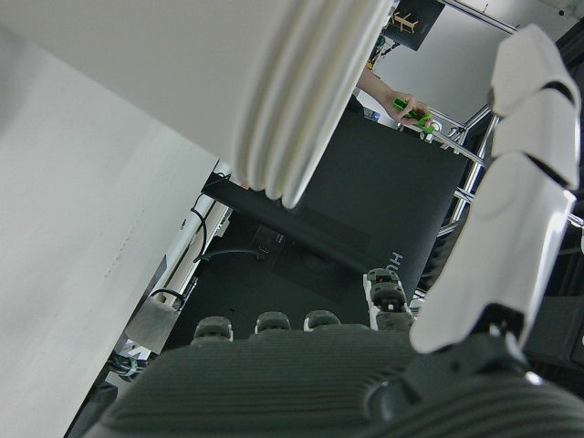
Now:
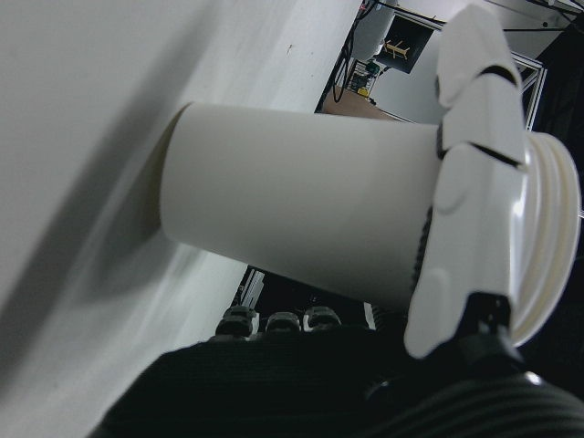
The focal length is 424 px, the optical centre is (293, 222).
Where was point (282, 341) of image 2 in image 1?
on the gripper
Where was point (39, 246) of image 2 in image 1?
out of view
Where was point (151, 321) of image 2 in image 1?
[19, 150]
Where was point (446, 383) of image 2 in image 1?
on the gripper
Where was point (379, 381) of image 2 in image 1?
on the gripper
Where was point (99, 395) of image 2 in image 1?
out of view
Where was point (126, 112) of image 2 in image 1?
out of view
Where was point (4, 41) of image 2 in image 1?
out of view
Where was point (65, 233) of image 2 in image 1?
out of view
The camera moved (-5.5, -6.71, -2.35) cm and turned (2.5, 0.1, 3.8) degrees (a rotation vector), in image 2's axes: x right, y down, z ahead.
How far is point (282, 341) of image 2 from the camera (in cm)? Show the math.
Same point in image 1: it moves with the camera, so can't triangulate
Depth ≈ 10.4 cm
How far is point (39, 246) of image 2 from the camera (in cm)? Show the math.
Same point in image 1: out of view, so can't triangulate
Depth ≈ 10.1 cm
